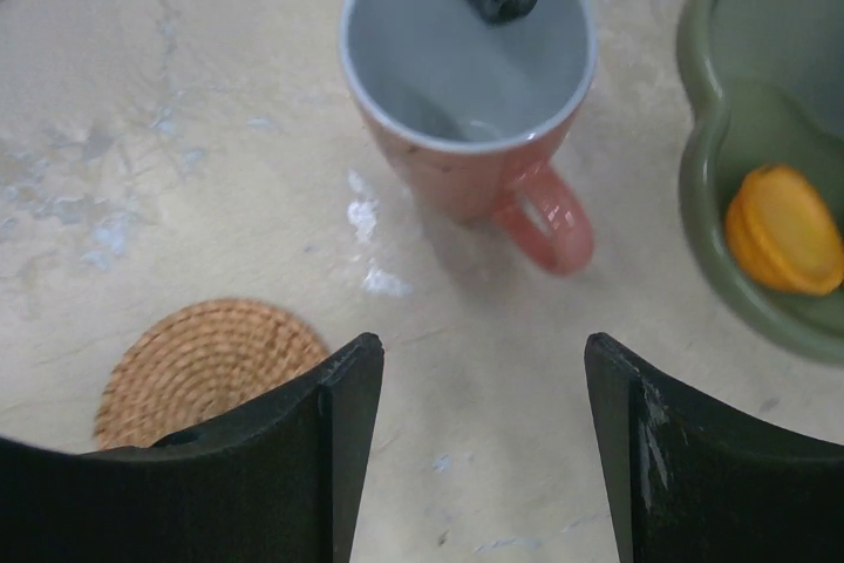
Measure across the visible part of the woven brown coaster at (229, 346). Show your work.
Real span ~ 9.4 cm
Edges: (97, 413), (293, 315)
Span in pixels = sqrt((293 - 97)**2 + (413 - 315)**2) = 219 px
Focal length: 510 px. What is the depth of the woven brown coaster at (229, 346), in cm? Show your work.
Distance = focal length * real span / span in pixels = 510 * 9.4 / 219 = 21.9 cm
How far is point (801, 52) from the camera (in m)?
0.279
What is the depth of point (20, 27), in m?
0.265
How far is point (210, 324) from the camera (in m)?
0.233
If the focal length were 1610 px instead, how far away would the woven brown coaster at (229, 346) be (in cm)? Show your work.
Distance = focal length * real span / span in pixels = 1610 * 9.4 / 219 = 69.1 cm
